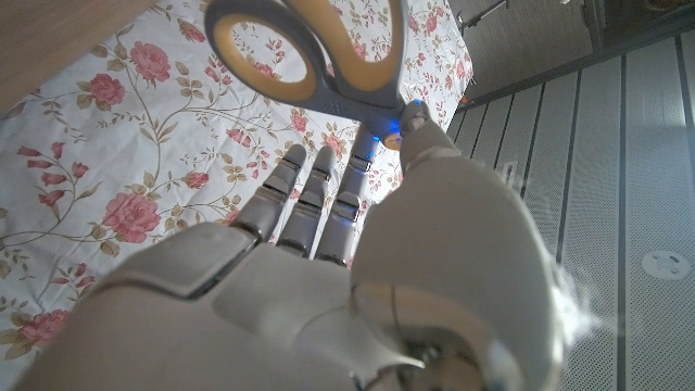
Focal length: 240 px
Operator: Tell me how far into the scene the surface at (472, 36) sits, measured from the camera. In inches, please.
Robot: 68.1 inches.
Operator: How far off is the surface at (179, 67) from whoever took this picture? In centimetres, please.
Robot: 49.1 centimetres.
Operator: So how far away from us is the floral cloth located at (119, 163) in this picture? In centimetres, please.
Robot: 43.8 centimetres.
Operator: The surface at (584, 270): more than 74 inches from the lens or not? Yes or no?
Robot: No.
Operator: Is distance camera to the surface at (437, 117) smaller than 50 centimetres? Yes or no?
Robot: No.
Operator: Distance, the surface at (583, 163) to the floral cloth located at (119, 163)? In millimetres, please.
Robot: 1842 millimetres.
